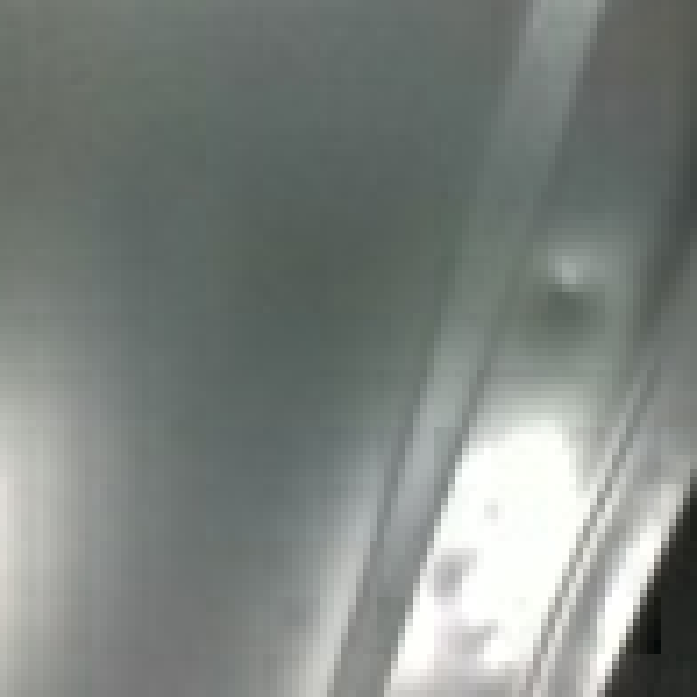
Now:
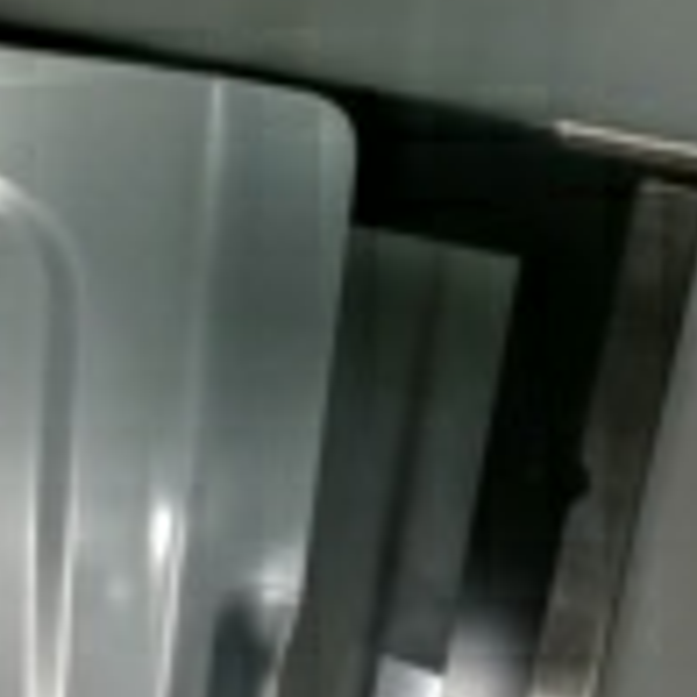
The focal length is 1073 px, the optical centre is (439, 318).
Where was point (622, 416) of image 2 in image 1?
out of view
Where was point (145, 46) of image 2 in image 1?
out of view
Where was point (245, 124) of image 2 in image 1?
out of view
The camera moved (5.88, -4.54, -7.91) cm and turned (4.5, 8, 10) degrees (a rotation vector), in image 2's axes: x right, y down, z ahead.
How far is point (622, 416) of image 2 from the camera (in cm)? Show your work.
In image 1: out of view, so can't triangulate
Depth ≈ 19.1 cm
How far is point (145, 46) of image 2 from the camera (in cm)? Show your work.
In image 1: out of view, so can't triangulate
Depth ≈ 23.4 cm
